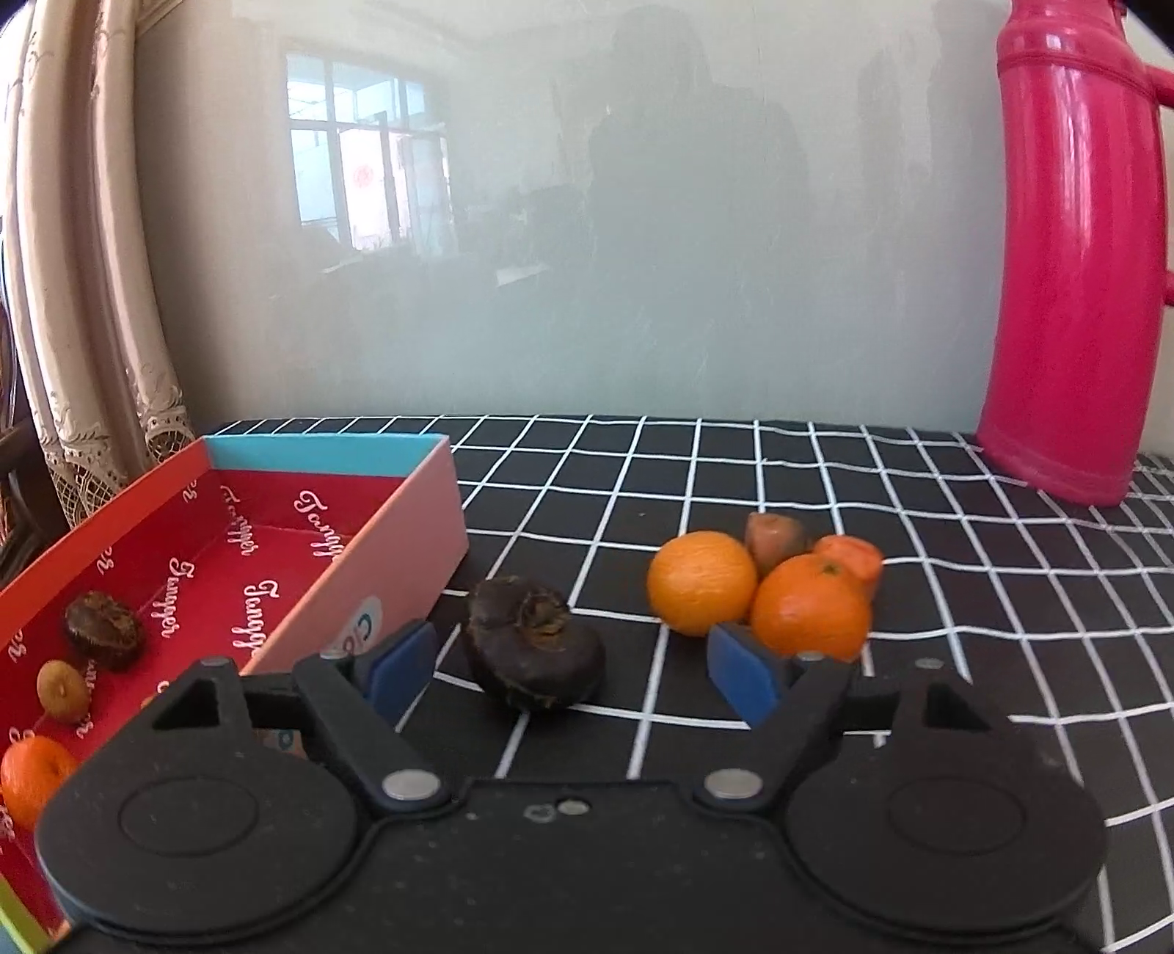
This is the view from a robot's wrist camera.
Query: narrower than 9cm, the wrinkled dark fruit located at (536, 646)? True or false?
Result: True.
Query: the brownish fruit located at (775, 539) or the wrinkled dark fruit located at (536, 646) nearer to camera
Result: The wrinkled dark fruit.
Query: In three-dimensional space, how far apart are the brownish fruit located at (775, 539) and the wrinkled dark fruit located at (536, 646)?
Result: Approx. 3.9in.
